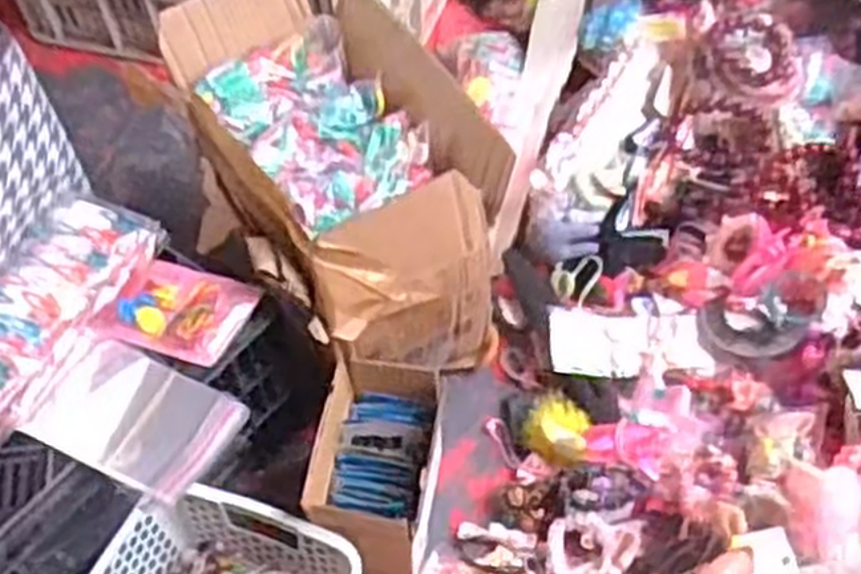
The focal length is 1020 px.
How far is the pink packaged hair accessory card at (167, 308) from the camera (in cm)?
77.3
